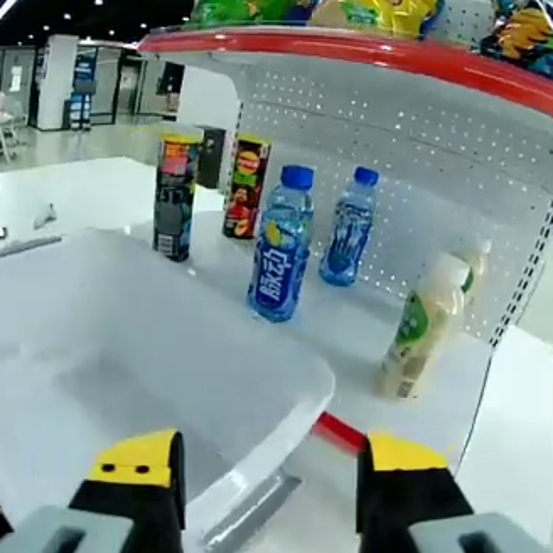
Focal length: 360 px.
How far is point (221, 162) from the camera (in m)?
3.19
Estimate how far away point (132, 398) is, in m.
0.50
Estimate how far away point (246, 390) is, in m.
0.39
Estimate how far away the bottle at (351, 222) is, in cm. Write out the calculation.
True size ~ 20.3 cm
Edge pixels: (336, 283), (365, 169)
Size in the image = sqrt((365 - 336)**2 + (283 - 169)**2) = 118 px
Depth = focal length * true size / size in the image = 360 * 20.3 / 118 = 61.9 cm
